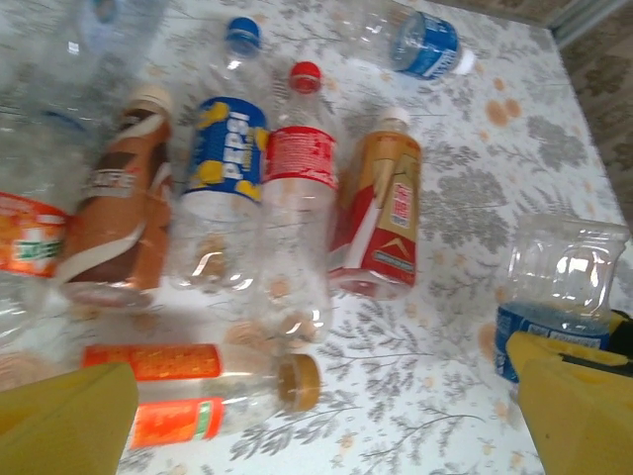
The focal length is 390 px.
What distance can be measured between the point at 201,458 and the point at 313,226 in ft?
0.66

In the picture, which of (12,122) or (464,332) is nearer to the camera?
(12,122)

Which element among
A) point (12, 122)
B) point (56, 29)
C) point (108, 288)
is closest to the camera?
point (108, 288)

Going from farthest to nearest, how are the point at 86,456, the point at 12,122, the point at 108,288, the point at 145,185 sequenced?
1. the point at 12,122
2. the point at 145,185
3. the point at 108,288
4. the point at 86,456

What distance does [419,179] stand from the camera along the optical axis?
0.34m

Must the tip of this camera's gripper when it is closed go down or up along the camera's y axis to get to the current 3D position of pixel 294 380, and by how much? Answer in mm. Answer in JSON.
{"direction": "down", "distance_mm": 64}

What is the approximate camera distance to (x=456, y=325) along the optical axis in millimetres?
389

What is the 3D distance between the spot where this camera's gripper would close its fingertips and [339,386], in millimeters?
243

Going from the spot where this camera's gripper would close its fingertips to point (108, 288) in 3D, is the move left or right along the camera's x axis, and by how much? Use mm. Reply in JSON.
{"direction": "left", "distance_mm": 121}

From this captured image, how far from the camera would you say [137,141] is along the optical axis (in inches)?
10.30

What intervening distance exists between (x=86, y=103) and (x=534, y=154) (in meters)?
0.53

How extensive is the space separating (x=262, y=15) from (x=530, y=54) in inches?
17.50

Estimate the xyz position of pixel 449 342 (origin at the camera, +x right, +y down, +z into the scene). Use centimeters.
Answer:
(12.8, 10.3, 37.9)

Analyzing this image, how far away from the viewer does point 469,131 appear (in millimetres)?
483

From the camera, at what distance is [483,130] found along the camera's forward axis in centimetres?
49.6

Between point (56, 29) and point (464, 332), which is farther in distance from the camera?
point (464, 332)

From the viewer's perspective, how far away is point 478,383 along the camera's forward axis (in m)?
0.38

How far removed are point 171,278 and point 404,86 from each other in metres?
0.34

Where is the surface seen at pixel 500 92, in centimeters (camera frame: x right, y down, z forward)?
(25.4, -20.4, 53.6)

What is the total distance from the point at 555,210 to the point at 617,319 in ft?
0.94

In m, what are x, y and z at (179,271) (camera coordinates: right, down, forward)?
(-0.106, 0.025, 0.290)

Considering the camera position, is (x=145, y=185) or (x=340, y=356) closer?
(x=145, y=185)

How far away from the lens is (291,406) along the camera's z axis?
0.862 ft

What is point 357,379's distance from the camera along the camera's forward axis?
1.075ft

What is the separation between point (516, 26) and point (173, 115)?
0.57 m

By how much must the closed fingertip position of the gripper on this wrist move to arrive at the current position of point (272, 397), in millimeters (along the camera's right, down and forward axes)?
(-34, 75, 169)

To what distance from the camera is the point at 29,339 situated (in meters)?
0.24
